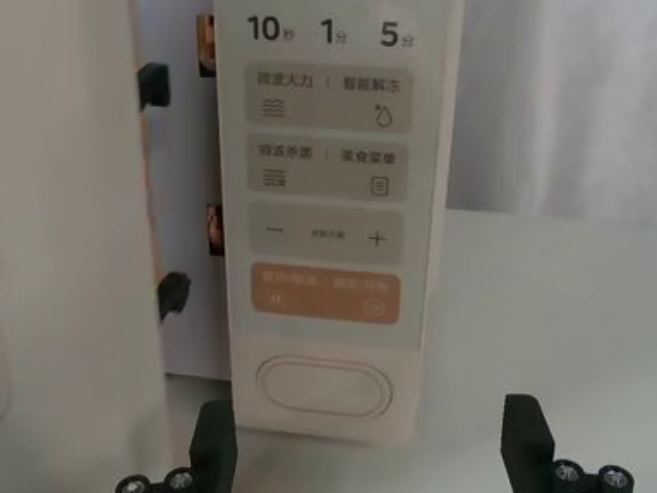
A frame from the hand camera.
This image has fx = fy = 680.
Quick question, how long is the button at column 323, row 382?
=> About 0.057 meters.
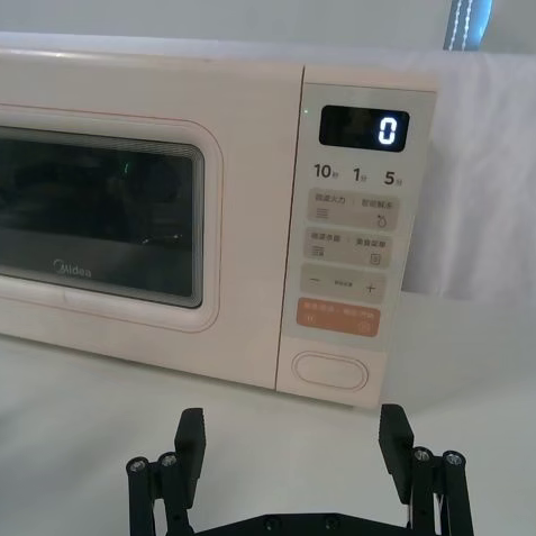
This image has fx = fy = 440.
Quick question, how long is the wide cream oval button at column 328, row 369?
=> About 0.057 meters.
